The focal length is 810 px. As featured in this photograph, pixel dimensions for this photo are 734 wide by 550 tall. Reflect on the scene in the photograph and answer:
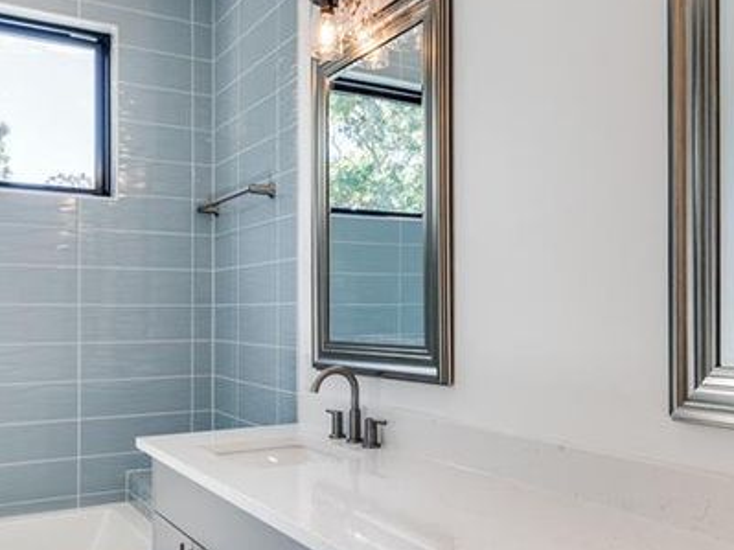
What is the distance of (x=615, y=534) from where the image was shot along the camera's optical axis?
125 centimetres

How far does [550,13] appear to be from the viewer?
1.60m

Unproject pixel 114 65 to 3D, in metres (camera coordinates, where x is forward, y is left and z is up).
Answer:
(3.54, 0.99, 0.84)

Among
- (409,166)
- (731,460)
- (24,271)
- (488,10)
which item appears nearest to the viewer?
(731,460)

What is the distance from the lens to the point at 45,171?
3.46 metres

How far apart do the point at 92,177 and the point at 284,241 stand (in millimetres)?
1050

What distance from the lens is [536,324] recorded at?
1636mm

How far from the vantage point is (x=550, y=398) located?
5.21ft

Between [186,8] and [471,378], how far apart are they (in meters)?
2.48

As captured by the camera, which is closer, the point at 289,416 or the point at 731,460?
the point at 731,460

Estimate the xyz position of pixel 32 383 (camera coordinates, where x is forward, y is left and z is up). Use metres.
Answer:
(3.36, 1.24, -0.42)

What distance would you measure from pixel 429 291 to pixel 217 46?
2.08m

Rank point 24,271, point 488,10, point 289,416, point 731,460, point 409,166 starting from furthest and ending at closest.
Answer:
point 24,271
point 289,416
point 409,166
point 488,10
point 731,460

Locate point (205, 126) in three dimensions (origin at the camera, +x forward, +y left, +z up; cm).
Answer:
(368, 67, 63)

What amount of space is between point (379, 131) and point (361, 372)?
2.20 ft

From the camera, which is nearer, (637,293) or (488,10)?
(637,293)

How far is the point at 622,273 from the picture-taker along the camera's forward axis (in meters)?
1.41

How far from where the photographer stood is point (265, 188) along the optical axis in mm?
2961

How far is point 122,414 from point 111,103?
126 cm

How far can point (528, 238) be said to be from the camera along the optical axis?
1665 millimetres

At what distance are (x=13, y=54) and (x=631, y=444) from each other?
9.87 ft

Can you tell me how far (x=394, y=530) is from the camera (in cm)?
137

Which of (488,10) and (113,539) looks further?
(113,539)
